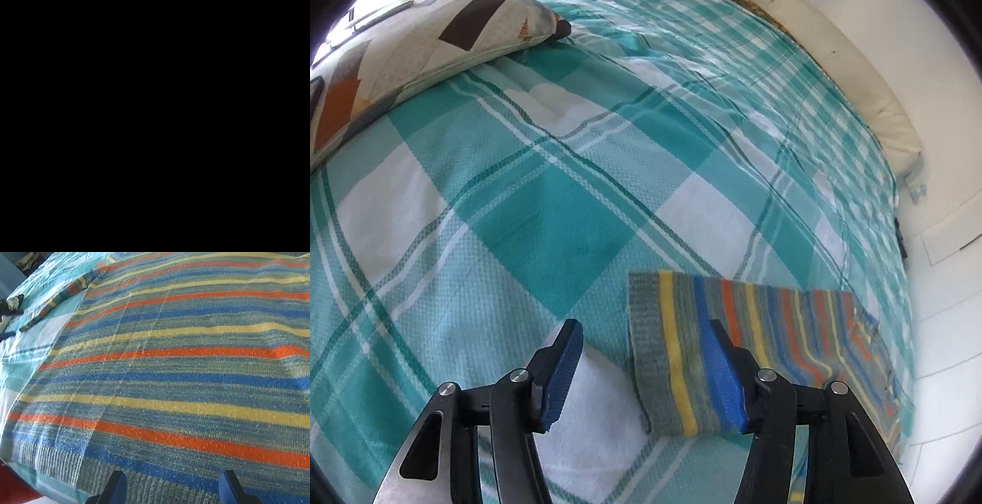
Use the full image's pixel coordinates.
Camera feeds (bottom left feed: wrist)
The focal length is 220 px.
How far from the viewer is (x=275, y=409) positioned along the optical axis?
0.126m

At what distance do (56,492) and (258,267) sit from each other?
324mm

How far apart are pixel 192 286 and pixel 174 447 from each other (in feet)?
0.604

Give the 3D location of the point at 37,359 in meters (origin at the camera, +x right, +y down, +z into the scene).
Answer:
(-0.194, -0.037, 0.332)

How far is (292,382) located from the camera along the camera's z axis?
131 mm

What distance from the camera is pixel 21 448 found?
0.713 feet

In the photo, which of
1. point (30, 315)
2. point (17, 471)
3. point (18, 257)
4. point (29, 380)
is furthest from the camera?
point (18, 257)

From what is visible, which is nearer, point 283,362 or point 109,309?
point 283,362

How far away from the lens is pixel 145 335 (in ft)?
0.730

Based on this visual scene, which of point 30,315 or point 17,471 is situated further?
point 30,315

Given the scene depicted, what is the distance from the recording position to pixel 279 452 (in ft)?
0.363

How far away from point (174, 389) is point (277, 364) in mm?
80

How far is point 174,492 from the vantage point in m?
0.126

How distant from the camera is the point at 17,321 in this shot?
574 mm

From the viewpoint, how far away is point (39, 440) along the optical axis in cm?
20.5

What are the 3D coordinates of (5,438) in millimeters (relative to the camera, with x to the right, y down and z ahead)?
(-200, 69, 240)

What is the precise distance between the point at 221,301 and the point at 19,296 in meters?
0.777
